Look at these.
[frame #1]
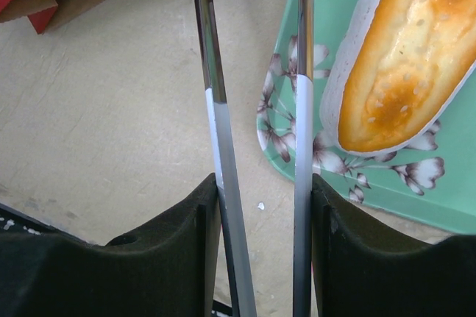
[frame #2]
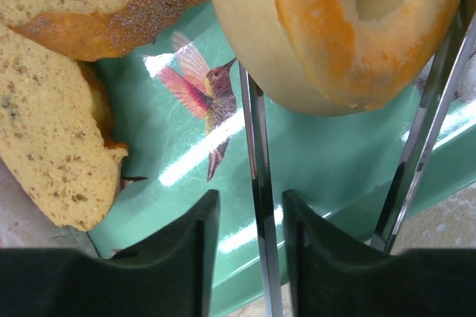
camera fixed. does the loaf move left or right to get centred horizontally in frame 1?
Left.
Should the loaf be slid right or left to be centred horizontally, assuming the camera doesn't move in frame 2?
Right.
